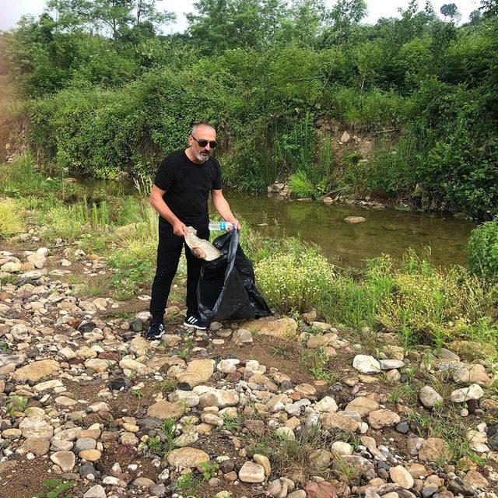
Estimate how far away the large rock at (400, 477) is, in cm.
257.8
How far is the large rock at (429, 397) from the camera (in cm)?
335.0
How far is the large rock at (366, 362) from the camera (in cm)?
383.2
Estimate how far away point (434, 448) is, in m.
2.807
